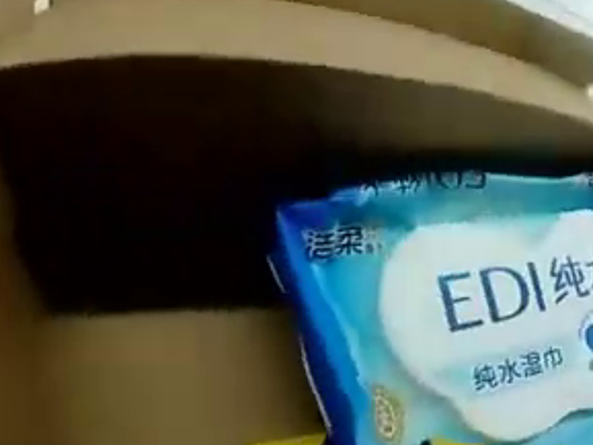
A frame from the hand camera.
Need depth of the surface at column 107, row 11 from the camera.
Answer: ~12.7 cm
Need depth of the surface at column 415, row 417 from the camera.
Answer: ~10.7 cm
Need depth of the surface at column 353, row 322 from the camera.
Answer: ~11.7 cm
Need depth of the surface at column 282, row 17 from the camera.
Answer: ~17.0 cm
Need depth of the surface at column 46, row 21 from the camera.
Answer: ~10.8 cm
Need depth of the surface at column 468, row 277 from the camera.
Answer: ~12.4 cm
